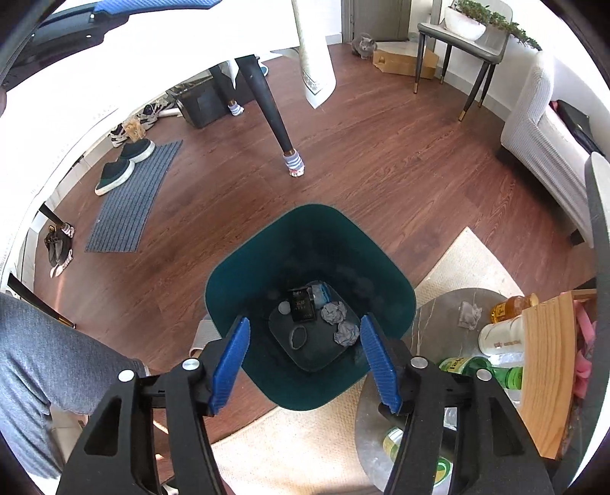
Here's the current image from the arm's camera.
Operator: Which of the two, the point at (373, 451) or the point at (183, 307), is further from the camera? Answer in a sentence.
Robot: For the point at (373, 451) versus the point at (183, 307), the deeper object is the point at (183, 307).
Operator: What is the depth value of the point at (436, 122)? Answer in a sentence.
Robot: The point at (436, 122) has a depth from the camera of 81.7 centimetres.
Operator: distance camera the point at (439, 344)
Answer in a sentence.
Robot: The distance between the camera and the point at (439, 344) comes out to 36.3 centimetres.
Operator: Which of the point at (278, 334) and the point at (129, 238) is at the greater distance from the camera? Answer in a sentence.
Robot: Of the point at (278, 334) and the point at (129, 238), the one farther from the camera is the point at (129, 238).
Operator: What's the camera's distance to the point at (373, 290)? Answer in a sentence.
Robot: The camera is separated from the point at (373, 290) by 37.1 centimetres.
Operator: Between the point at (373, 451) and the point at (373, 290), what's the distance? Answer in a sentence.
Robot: The point at (373, 290) lies at a distance from the point at (373, 451) of about 30.1 centimetres.
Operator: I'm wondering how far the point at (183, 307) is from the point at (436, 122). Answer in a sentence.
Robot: The vector from the point at (436, 122) to the point at (183, 307) has a length of 122.7 centimetres.
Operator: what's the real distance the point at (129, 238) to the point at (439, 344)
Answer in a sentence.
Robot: The direct distance between the point at (129, 238) and the point at (439, 344) works out to 97.3 centimetres.
